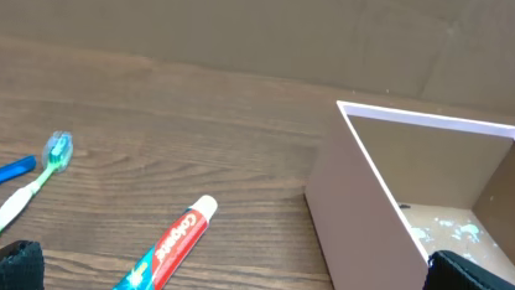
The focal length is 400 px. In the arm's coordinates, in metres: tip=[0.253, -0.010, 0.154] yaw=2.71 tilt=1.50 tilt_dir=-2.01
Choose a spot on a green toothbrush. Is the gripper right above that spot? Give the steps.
Green toothbrush: pixel (56, 156)
Going straight down, the gripper lands: below the picture
Error right in the picture ≈ -0.127 m
Error up in the picture ≈ 0.219 m
Picture right, in the arm's axes = (cos(yaw), sin(yaw)) = (cos(2.71), sin(2.71)) = (-0.908, 0.418)
Picture up, in the arm's axes = (-sin(yaw), cos(yaw)) = (-0.418, -0.908)
Move = error right · picture right + error up · picture up = -0.127 · (-0.908, 0.418) + 0.219 · (-0.418, -0.908) = (0.024, -0.252) m
Target = tip + move = (0.253, -0.010) + (0.024, -0.252) = (0.277, -0.262) m
Distance to move = √(0.024² + (-0.252)²) = 0.253 m
Lined up (within 0.02 m)? 0.253 ≥ 0.02, so no
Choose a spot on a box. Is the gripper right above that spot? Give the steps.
Box: pixel (431, 182)
Going straight down, the gripper lands: below the picture
Error right in the picture ≈ 0.223 m
Error up in the picture ≈ 0.246 m
Picture right, in the arm's axes = (cos(yaw), sin(yaw)) = (cos(2.71), sin(2.71)) = (-0.908, 0.418)
Picture up, in the arm's axes = (-sin(yaw), cos(yaw)) = (-0.418, -0.908)
Move = error right · picture right + error up · picture up = 0.223 · (-0.908, 0.418) + 0.246 · (-0.418, -0.908) = (-0.305, -0.130) m
Target = tip + move = (0.253, -0.010) + (-0.305, -0.130) = (-0.052, -0.140) m
Distance to move = √((-0.305)² + (-0.130)²) = 0.332 m
Lined up (within 0.02 m)? 0.332 ≥ 0.02, so no
